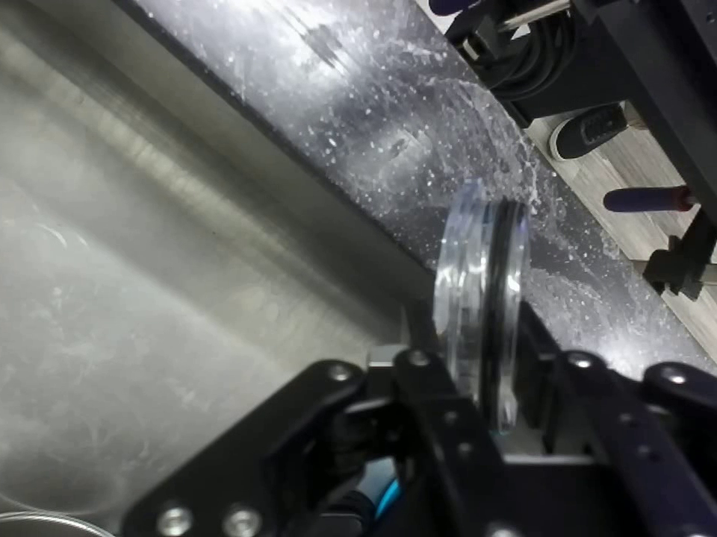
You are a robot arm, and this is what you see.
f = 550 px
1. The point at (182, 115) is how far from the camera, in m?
Around 0.284 m
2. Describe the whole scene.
A black gripper holds a clear, round object with a dark band around its edge, above the rim of a metal sink basin. A dark, speckled counter with pale streaks runs diagonally beside the basin. At the upper right are black equipment, a dark shoe and a light wood-look floor.
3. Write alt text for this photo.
A black gripper holds a clear, dark-banded round object beside a metal sink and a dark speckled counter.
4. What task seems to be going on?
The gripper seems to be moving a clear lid-like object at the edge of a sink.
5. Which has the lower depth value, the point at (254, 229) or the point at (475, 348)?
The point at (475, 348)
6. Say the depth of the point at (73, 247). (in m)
Around 0.303 m
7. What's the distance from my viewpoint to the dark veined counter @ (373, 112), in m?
Around 0.232 m
